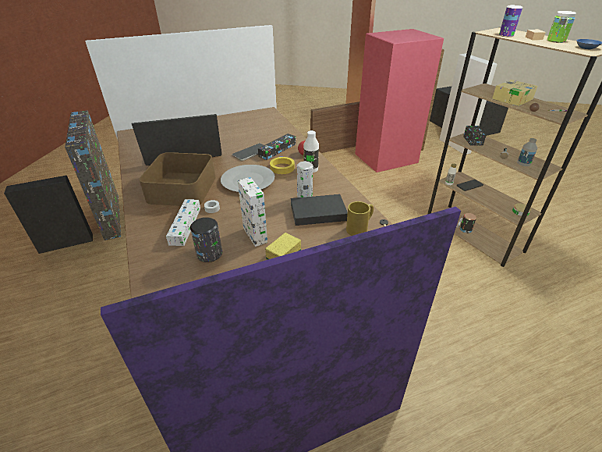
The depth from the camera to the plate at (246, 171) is 1.47 meters.
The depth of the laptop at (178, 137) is 1.46 meters.
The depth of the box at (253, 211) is 1.05 meters.
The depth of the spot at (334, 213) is 1.20 meters.
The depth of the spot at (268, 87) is 1.95 meters.
